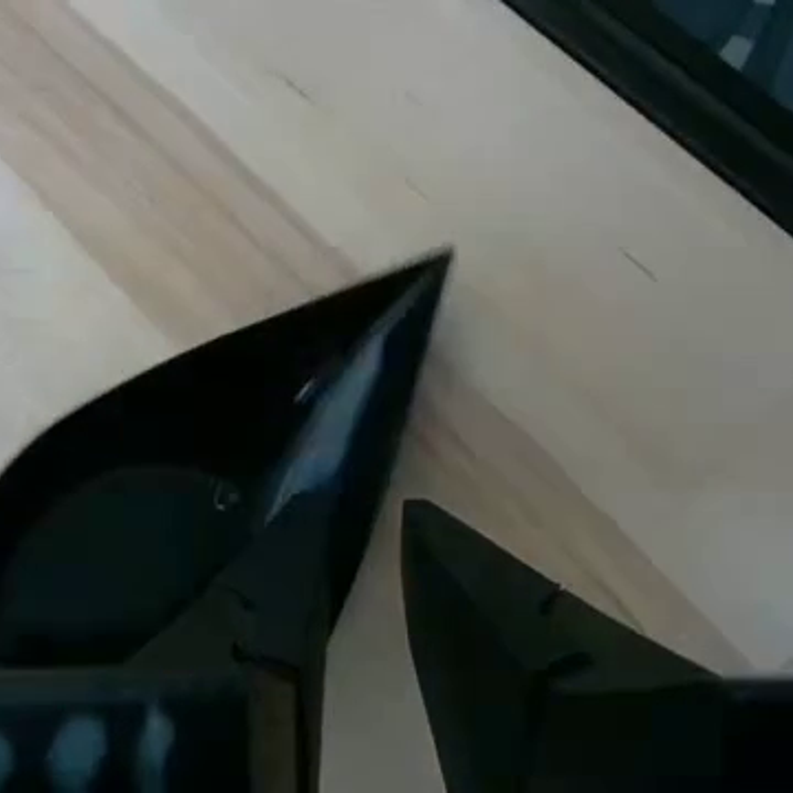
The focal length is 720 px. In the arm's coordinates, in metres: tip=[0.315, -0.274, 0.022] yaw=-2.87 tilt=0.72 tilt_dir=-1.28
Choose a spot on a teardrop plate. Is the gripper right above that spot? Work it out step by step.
Teardrop plate: pixel (190, 496)
Spot straight below the gripper: (371, 527)
Offset right in the image ≈ -0.029 m
Offset up in the image ≈ 0.005 m
Image right, in the arm's axes = (cos(yaw), sin(yaw)) = (cos(-2.87), sin(-2.87)) = (-0.963, -0.268)
Image up, in the arm's axes = (-sin(yaw), cos(yaw)) = (0.268, -0.963)
Move = offset right × image right + offset up × image up = -0.029 × (-0.963, -0.268) + 0.005 × (0.268, -0.963) = (0.029, 0.003) m
New position = tip + move = (0.315, -0.274) + (0.029, 0.003) = (0.344, -0.271) m
Length of the move = √(0.029² + 0.003²) = 0.029 m
Lined up (within 0.02 m)? 0.029 ≥ 0.02, so no
